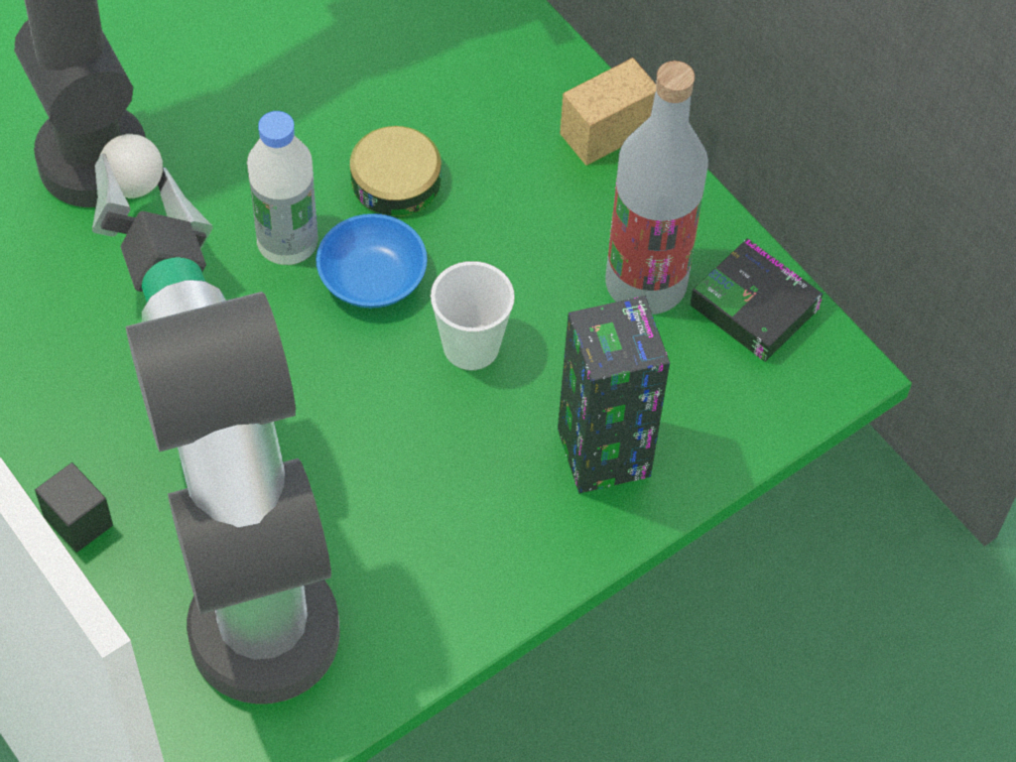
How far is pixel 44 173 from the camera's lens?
211.2 centimetres

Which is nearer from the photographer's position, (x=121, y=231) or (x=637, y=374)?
(x=637, y=374)

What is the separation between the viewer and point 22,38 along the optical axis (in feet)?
6.630

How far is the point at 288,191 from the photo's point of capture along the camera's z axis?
200.8 cm

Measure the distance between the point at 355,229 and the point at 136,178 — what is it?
0.693 ft

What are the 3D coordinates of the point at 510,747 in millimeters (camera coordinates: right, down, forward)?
(3, 404, 2509)

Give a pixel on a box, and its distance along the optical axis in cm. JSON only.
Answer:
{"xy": [606, 110], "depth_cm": 212.6}

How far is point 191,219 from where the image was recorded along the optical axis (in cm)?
199.8

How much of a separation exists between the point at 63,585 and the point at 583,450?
60.1 centimetres

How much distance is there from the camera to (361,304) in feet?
6.730

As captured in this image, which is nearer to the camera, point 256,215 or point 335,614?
point 335,614

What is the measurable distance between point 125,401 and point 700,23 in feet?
2.906

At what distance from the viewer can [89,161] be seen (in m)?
2.102

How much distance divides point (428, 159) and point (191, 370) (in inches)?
21.77

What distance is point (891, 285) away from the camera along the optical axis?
99.07 inches

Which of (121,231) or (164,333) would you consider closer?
(164,333)

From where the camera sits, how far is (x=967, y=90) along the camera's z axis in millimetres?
2198

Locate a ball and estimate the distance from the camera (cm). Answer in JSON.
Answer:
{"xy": [134, 164], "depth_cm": 201.6}

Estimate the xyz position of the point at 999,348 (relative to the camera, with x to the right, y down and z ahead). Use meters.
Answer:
(0.518, -0.034, 2.396)
